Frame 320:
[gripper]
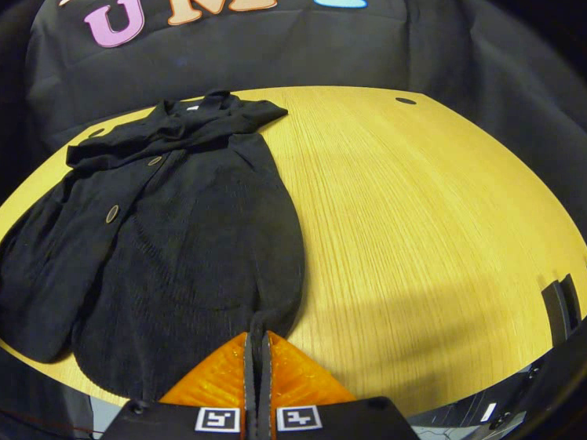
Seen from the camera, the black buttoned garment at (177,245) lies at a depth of 188 mm.
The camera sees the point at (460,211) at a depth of 237 mm.
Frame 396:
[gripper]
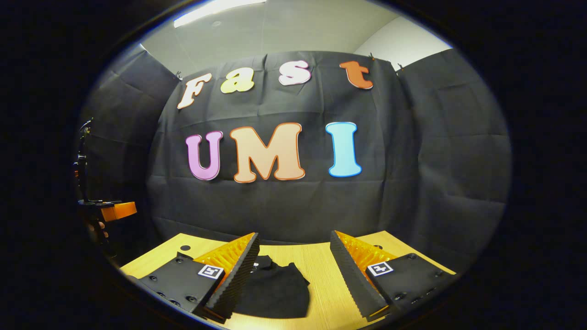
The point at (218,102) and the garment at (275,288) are 1053 mm apart.
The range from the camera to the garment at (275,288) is 329 mm.
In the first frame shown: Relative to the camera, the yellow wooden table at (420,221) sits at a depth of 221 mm.
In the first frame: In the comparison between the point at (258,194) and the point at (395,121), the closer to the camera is the point at (258,194).
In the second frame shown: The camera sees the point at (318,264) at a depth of 476 mm.
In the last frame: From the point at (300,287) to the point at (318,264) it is 155 mm.
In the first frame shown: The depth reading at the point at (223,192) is 240 mm.
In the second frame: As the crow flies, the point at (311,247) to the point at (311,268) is 161 mm.
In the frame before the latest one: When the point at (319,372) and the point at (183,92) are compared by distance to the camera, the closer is the point at (319,372).
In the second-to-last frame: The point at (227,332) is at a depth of 138 mm.
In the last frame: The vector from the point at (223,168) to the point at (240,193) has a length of 176 mm.
